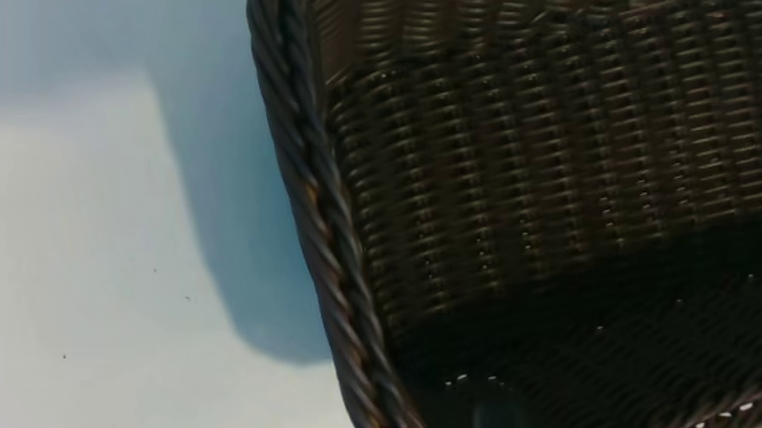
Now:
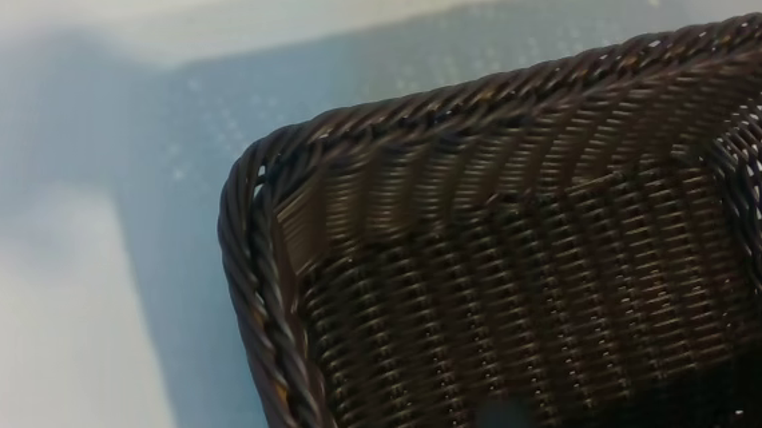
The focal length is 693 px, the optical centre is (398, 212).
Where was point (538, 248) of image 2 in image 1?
[584, 76]
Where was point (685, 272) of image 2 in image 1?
[736, 113]
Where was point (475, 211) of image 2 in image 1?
[520, 30]
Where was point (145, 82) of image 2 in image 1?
out of view
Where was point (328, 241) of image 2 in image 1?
[360, 50]
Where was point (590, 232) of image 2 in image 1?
[641, 62]
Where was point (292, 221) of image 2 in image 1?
[326, 14]
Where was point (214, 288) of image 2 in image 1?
[236, 94]
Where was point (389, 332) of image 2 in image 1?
[420, 154]
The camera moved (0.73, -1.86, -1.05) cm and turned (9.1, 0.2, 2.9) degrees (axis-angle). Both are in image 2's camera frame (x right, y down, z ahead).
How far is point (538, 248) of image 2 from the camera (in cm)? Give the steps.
Match in image 1: (584, 76)
Lens distortion: small
Without the rotation = (584, 76) rotated by (-9.1, -0.2, -2.9) degrees = (574, 179)
Shift in y = 179 - 248 = -69 px
Pixels from centre = 179 - 212 = -33 px
Depth = (focal length * move down - pixels from centre * move ahead) / shift = (693 * (-1.86) - (-33) * (-1.05)) / (-69) = (-1288.98 - 34.65) / (-69) = -1323.63 / (-69) = 19.2 cm
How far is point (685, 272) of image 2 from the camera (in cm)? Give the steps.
Match in image 1: (736, 113)
Lens distortion: small
Without the rotation = (736, 113) rotated by (-9.1, -0.2, -2.9) degrees = (726, 207)
Shift in y = 207 - 272 = -65 px
Pixels from centre = 207 - 212 = -5 px
Depth = (focal length * move down - pixels from centre * move ahead) / shift = (693 * (-1.86) - (-5) * (-1.05)) / (-65) = (-1288.98 - 5.25) / (-65) = -1294.23 / (-65) = 19.9 cm
